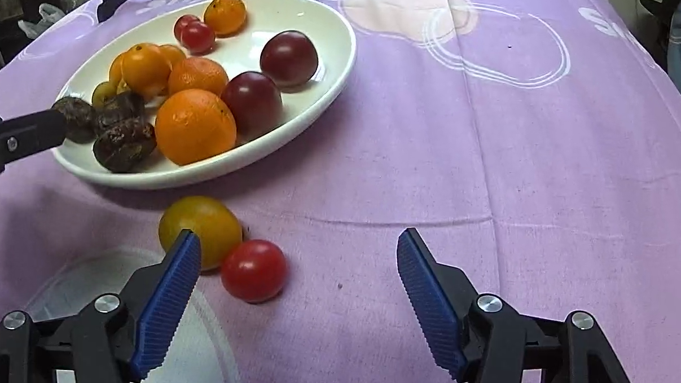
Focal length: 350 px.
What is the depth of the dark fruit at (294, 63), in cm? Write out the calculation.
True span ≈ 3.9 cm
Edge pixels: (270, 39), (309, 78)
Apparent span = √((309 − 270)² + (78 − 39)²) = 55 px
Distance from the camera = focal length × true span / apparent span = 350 × 3.9 / 55 = 24.8 cm
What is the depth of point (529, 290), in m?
0.131
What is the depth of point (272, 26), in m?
0.325
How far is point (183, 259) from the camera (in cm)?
10.3
